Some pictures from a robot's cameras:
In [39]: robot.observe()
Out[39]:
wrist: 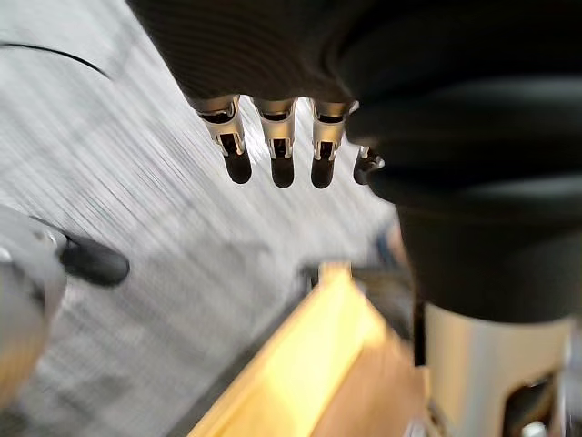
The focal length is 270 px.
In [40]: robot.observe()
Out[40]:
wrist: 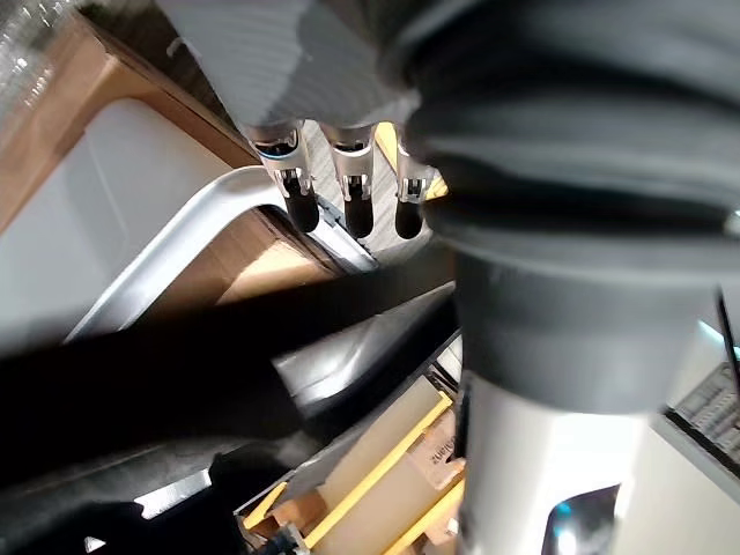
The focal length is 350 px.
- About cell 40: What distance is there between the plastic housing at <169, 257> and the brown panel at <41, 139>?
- 292 millimetres.
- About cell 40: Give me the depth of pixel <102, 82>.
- 398 millimetres.
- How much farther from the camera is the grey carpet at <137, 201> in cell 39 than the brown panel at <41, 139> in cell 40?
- 144 millimetres.
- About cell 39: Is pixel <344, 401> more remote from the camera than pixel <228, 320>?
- No.
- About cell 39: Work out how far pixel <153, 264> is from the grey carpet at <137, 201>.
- 126 millimetres.
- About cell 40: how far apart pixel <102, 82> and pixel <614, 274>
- 548 millimetres.
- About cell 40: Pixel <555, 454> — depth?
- 64 millimetres.
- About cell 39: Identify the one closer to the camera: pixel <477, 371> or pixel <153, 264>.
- Pixel <477, 371>.
